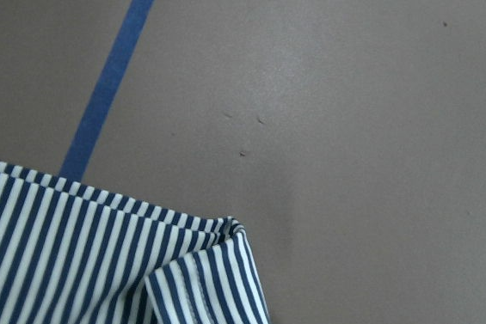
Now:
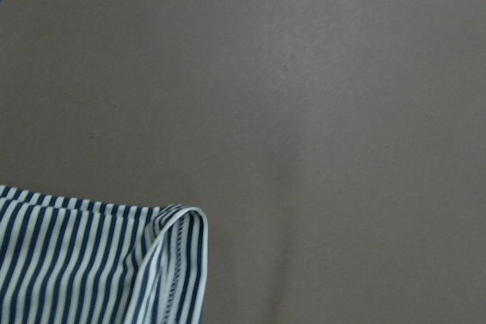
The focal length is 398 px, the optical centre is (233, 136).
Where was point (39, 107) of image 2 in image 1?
[188, 117]
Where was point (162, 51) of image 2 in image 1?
[306, 73]
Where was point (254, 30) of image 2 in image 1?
[385, 62]
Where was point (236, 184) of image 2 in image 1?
[375, 216]
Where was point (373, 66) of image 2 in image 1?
[483, 110]
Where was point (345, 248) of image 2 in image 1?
[468, 289]
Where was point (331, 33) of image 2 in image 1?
[449, 74]
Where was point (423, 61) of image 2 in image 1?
out of view
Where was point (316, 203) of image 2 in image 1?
[444, 240]
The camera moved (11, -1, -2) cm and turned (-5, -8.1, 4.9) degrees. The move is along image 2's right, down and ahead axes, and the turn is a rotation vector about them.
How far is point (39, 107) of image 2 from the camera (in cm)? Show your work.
In image 1: (188, 117)
Lens distortion: small
Without the rotation = (188, 117) rotated by (5, 8.1, -4.9) degrees = (241, 84)
Parallax in x = 241 - 39 = 202 px
Pixels from centre = 241 - 233 = 8 px
Depth = (focal length * move right - pixels from centre * move ahead) / parallax = (398 * 11 - 8 * (-2)) / 202 = (4378 - (-16)) / 202 = 4394 / 202 = 21.8 cm
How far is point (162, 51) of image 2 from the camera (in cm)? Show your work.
In image 1: (306, 73)
Lens distortion: small
Without the rotation = (306, 73) rotated by (5, 8.1, -4.9) degrees = (360, 25)
Parallax in x = 360 - 162 = 198 px
Pixels from centre = 360 - 233 = 127 px
Depth = (focal length * move right - pixels from centre * move ahead) / parallax = (398 * 11 - 127 * (-2)) / 198 = (4378 - (-254)) / 198 = 4632 / 198 = 23.4 cm
